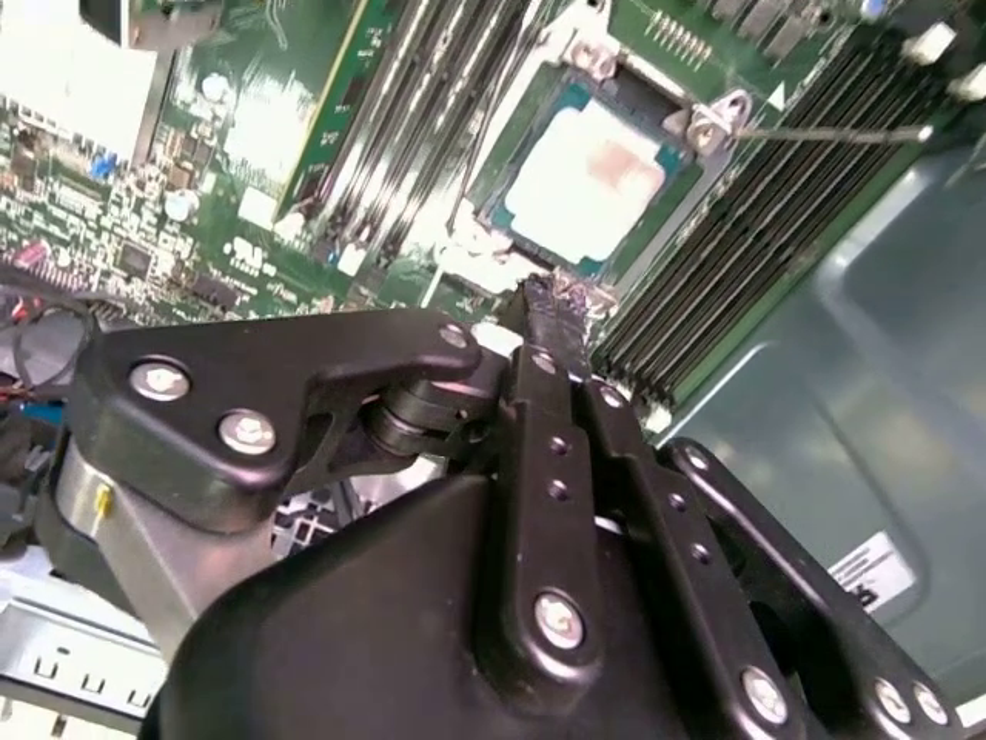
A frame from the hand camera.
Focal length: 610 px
Prompt: Jaw opening for the cpu?
Response: 43 mm

Prompt: What's the depth to the cpu?
Response: 202 mm

